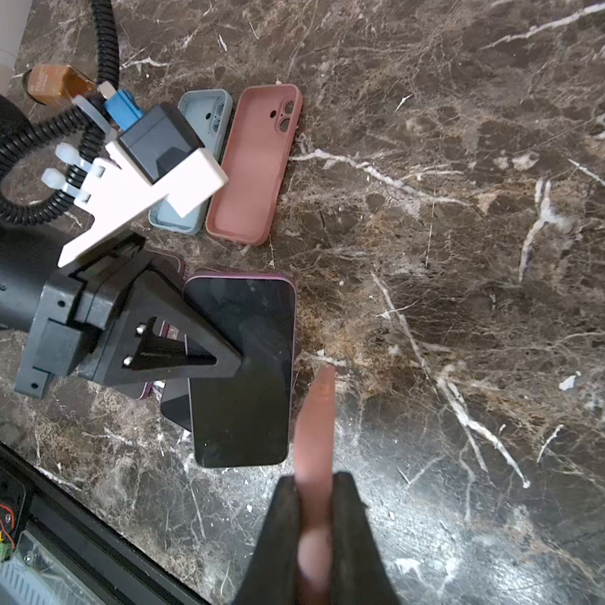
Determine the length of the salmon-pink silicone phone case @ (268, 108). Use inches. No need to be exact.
6 in.

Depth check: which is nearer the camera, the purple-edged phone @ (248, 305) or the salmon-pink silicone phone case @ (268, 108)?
The purple-edged phone.

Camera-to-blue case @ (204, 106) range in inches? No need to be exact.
15 in.

